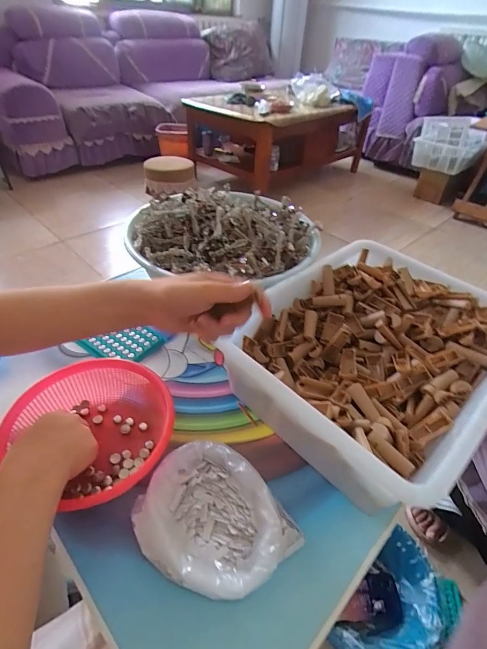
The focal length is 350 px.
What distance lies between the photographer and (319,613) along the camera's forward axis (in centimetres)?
30.8

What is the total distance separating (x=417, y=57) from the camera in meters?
2.138

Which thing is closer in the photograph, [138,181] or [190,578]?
[190,578]

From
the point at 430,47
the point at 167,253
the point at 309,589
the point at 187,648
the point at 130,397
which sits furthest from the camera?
the point at 430,47

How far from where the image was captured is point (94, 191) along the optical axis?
202.7 cm

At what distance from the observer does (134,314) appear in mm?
340

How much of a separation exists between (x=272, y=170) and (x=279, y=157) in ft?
0.394

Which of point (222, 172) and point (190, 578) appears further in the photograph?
point (222, 172)

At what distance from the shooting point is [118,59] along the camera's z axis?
7.233 feet

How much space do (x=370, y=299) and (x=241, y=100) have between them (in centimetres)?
191.2

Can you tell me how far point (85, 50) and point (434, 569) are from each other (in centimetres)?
279.7

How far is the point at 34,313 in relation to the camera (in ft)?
1.152

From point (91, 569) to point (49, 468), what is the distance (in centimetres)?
11.6

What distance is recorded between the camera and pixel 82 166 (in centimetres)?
211.8

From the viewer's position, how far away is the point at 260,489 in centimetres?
34.9

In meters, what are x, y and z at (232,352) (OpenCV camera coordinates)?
(-0.013, 0.032, 0.400)

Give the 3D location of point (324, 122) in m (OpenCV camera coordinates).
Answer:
(0.440, -1.104, 1.896)

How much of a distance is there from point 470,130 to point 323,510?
7.644 ft

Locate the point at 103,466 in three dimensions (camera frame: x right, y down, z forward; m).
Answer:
(-0.156, 0.158, 0.387)

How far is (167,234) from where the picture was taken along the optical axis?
567mm

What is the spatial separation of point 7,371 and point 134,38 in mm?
2345

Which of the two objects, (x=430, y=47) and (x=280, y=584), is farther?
(x=430, y=47)

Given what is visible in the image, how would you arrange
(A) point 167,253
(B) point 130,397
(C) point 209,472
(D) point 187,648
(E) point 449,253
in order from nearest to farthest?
(D) point 187,648 < (C) point 209,472 < (B) point 130,397 < (A) point 167,253 < (E) point 449,253
